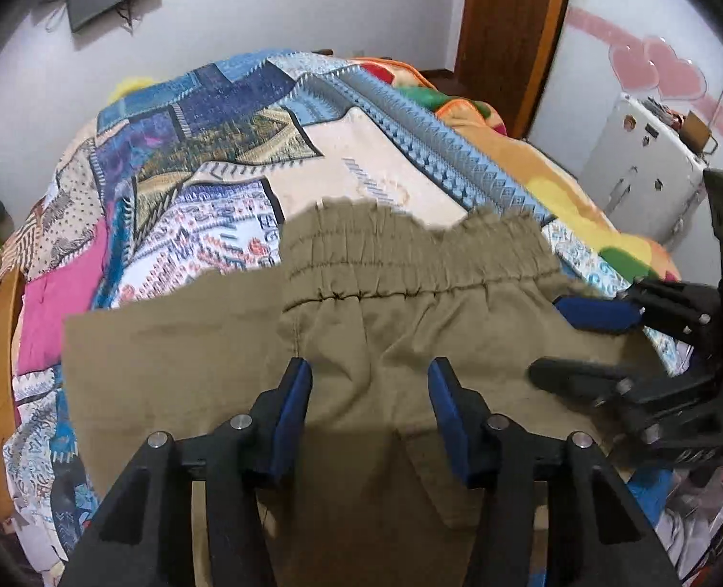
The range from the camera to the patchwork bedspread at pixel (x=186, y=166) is 236 millimetres.
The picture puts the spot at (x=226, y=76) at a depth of 439 millimetres.
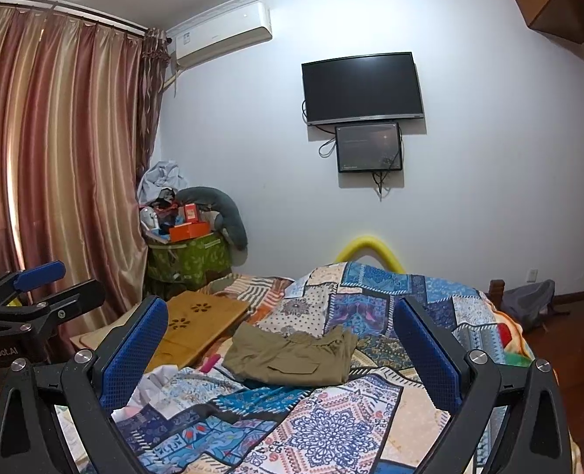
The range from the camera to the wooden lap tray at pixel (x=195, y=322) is 864 millimetres.
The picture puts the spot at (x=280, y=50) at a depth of 1584 millimetres.
